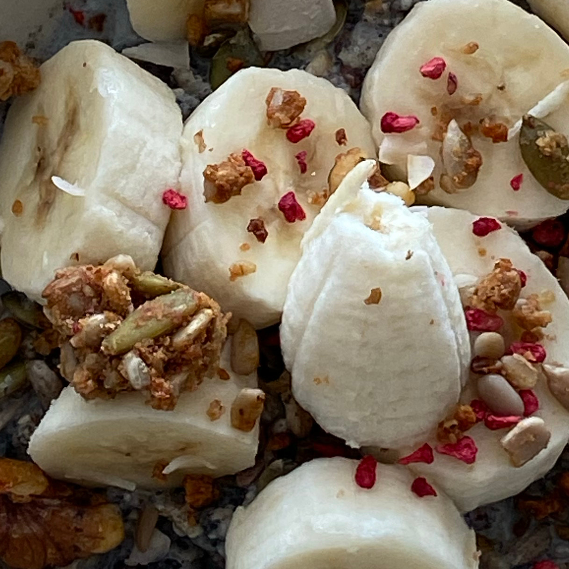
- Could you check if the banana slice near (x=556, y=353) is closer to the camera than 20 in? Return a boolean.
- true
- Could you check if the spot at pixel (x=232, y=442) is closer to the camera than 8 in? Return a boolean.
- false
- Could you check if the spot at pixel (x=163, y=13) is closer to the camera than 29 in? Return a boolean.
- true
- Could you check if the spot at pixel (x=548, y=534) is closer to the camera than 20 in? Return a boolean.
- true
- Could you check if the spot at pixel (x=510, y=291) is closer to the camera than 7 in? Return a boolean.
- false
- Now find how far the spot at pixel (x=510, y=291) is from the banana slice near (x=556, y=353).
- 0.013 m
